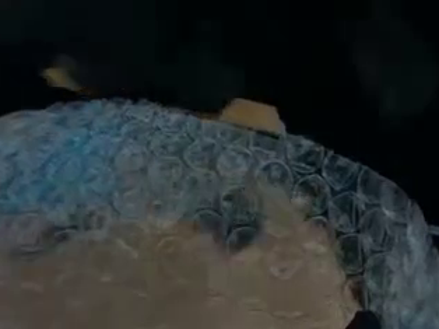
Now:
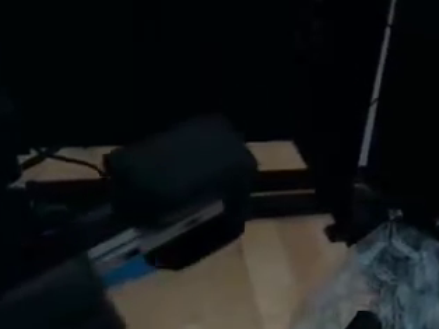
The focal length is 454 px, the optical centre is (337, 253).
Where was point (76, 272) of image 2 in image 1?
moved
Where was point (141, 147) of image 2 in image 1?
moved
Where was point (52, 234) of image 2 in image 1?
moved
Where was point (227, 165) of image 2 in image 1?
moved
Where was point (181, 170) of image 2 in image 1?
moved
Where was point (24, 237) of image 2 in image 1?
moved
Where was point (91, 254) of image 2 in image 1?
moved
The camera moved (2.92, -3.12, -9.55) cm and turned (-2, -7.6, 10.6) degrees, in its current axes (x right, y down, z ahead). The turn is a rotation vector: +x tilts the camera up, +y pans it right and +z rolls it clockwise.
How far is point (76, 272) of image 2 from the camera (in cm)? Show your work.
Match in image 1: it moved, so can't triangulate
Estimated depth: about 12.9 cm
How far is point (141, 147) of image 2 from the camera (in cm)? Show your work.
Match in image 1: it moved, so can't triangulate
Estimated depth: about 13.1 cm
